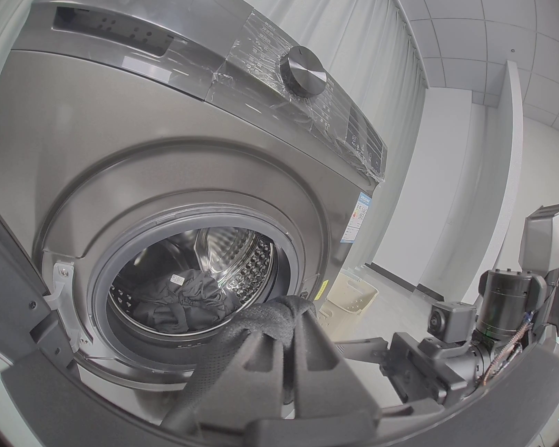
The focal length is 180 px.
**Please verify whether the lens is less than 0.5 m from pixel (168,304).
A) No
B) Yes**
B) Yes

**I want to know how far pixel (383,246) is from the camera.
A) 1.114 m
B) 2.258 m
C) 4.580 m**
B) 2.258 m

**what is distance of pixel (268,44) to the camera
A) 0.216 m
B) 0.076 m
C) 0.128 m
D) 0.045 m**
C) 0.128 m

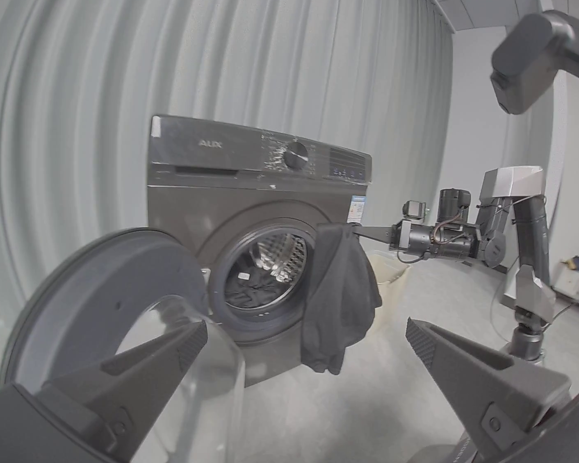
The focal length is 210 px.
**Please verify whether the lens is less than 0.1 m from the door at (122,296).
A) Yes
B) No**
B) No

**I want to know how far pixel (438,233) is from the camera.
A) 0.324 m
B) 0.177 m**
A) 0.324 m

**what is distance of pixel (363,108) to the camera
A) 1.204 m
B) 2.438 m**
A) 1.204 m

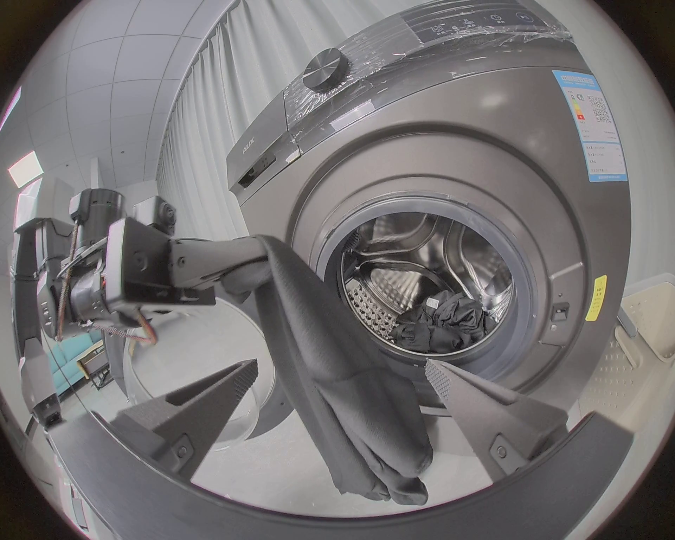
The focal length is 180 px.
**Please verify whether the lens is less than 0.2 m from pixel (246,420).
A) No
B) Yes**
A) No

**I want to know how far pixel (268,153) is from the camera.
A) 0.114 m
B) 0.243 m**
B) 0.243 m

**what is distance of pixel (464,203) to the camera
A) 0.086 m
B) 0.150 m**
B) 0.150 m

